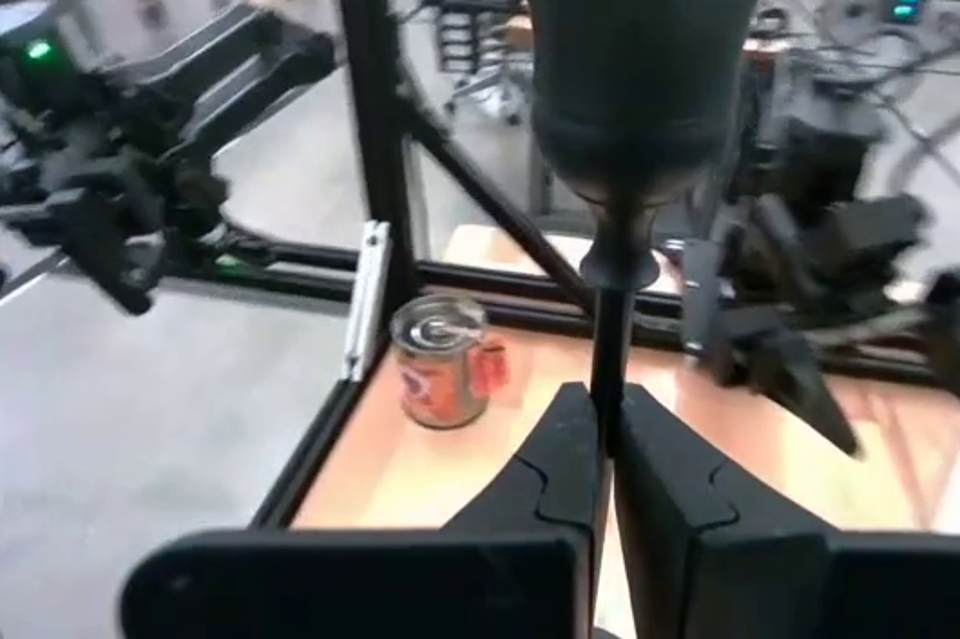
Width of the tin can near [439, 323] greater than 1.3 in? Answer yes or no.
Answer: yes
Could you estimate how far the tin can near [439, 323] is from the camera?
Answer: 18.9 in
longest dimension the tin can near [439, 323]
Answer: 4.4 in
distance camera the orange paper tag near [488, 355]
Answer: 18.7 in
